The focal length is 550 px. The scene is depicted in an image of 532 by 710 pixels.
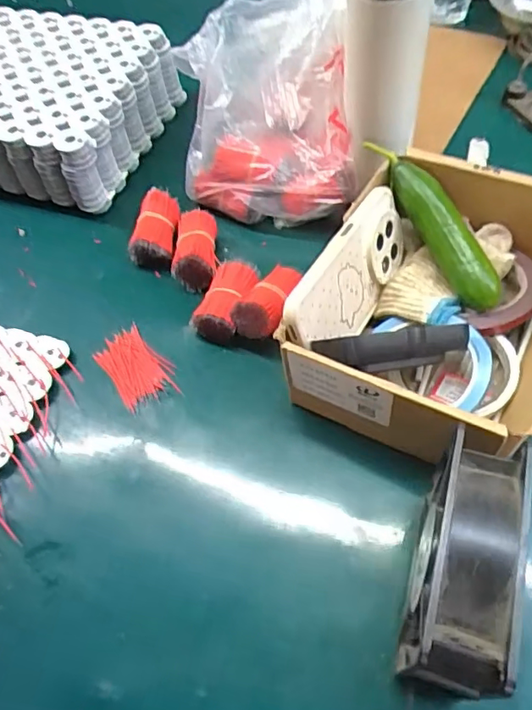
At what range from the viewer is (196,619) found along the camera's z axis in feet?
1.167

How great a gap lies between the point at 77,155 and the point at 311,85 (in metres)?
0.220

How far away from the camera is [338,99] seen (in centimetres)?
47.7

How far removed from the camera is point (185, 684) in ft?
1.100

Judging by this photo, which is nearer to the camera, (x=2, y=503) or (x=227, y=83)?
(x=2, y=503)

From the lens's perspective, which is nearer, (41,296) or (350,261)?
(350,261)

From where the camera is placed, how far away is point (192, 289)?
50.2 cm

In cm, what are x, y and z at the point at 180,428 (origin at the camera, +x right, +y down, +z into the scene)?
(-6.7, 5.7, 43.1)

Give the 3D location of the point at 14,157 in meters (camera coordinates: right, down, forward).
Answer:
(-0.238, -0.187, 0.521)

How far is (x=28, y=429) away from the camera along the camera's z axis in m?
0.428

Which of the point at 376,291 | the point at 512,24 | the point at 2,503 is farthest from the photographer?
the point at 512,24

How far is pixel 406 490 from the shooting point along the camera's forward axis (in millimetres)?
389

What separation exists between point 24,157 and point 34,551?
13.96 inches

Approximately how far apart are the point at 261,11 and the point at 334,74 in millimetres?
100

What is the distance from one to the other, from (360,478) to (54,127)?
41.6cm

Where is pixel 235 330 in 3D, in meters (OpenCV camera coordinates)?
(-0.025, -0.020, 0.449)

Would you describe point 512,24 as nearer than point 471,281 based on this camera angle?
No

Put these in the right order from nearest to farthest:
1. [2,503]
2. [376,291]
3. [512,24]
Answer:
[2,503]
[376,291]
[512,24]

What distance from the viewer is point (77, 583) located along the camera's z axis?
373 millimetres

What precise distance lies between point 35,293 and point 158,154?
215 millimetres

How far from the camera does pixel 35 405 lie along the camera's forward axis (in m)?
0.440

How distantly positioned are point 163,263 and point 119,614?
294 millimetres

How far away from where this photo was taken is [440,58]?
27.59 inches
